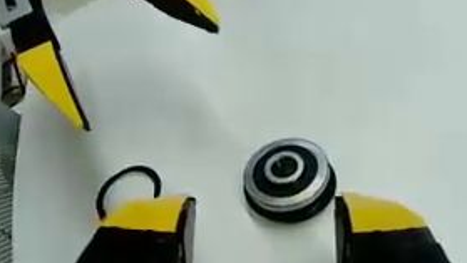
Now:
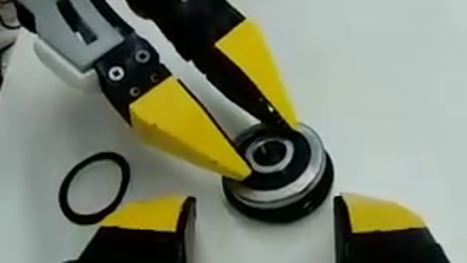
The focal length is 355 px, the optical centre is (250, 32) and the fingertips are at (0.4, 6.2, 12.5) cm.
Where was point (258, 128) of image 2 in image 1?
[275, 144]
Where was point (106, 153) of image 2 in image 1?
[138, 166]
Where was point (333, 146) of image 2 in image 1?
[334, 158]
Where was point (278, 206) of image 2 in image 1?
[287, 210]
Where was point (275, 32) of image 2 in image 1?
[282, 47]
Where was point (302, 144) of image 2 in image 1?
[310, 159]
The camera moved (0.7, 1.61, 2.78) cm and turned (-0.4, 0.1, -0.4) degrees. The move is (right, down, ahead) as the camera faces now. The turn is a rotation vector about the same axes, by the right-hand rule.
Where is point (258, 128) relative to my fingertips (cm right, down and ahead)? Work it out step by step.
Match in image 1: (275, 144)
Lens distortion: too large to triangulate
Depth by eye ≈ 14.6 cm
Right of the camera = (x - centre x) × depth / focal length = (258 - 250) × 14.6 / 355 = 0.3 cm
Down from the camera = (y - centre y) × depth / focal length = (128 - 32) × 14.6 / 355 = 3.9 cm
Offset = (right, down, depth) - fingertips = (0.3, 3.9, 14.6) - (0.4, 6.2, 12.5) = (-0.1, -2.3, 2.1) cm
Between the fingers? no
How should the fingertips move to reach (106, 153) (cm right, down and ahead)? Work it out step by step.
Match in image 1: (138, 166)
Lens distortion: too large to triangulate
Depth by eye ≈ 18.0 cm
Right of the camera ≈ -8.1 cm
Down from the camera ≈ 6.8 cm
Offset = (right, down, depth) - fingertips = (-8.1, 6.8, 18.0) - (0.4, 6.2, 12.5) = (-8.5, 0.6, 5.5) cm
Between the fingers? no
